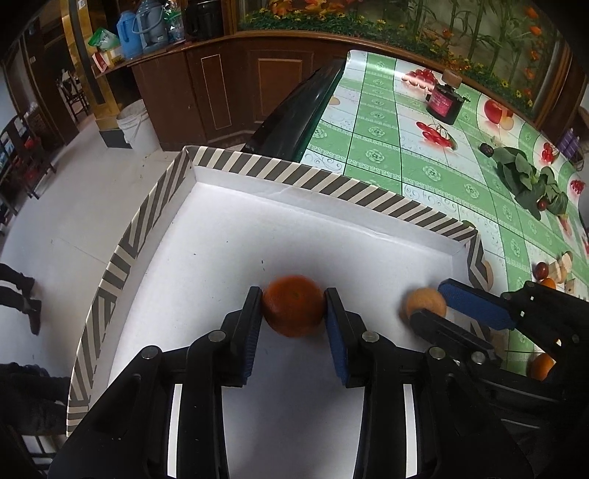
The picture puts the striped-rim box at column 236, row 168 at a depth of 5.7 in.
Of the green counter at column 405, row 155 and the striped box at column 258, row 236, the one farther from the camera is the green counter.
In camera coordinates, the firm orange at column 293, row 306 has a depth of 4.1 in.
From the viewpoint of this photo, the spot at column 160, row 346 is 4.2 in away.
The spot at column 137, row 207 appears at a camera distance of 42.8 in.
